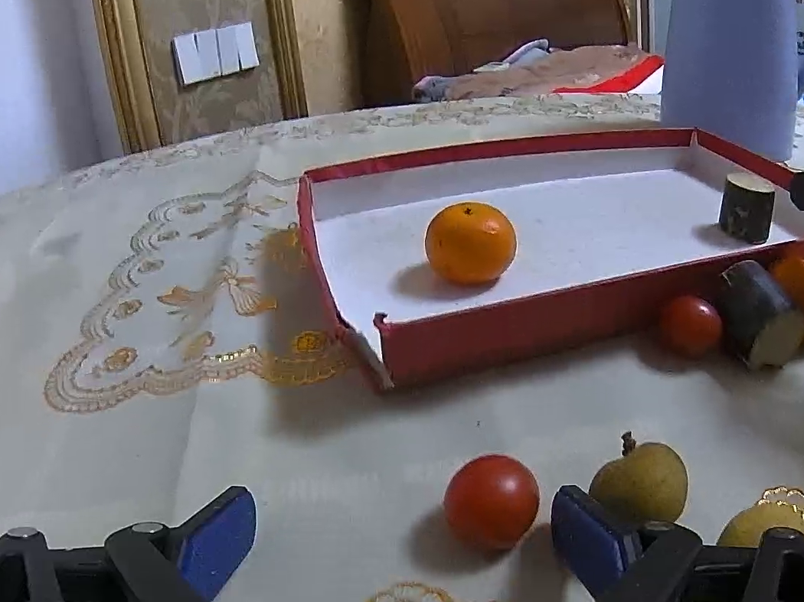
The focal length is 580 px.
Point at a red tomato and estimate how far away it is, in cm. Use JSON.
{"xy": [491, 502], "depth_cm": 14.6}
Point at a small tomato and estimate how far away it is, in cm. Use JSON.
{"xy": [690, 326], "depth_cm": 21.0}
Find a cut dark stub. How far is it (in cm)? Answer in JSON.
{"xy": [760, 324], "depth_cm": 19.3}
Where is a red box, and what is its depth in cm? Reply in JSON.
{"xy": [563, 328], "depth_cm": 21.5}
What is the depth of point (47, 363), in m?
0.254
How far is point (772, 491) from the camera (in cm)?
15.6
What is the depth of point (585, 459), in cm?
17.9
